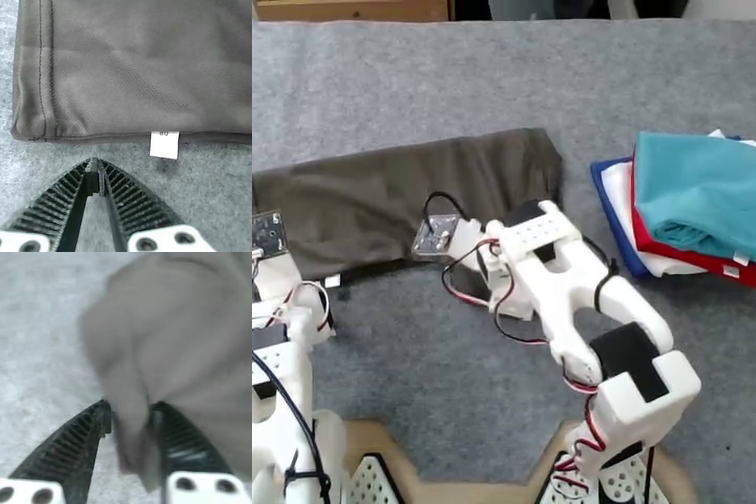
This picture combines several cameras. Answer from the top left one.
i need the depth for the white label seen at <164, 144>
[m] ~0.126 m
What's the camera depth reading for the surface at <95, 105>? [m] ~0.133 m
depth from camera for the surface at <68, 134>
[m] ~0.127 m
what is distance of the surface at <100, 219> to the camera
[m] ~0.133 m
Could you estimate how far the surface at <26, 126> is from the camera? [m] ~0.117 m
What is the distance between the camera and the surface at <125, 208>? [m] ~0.090 m
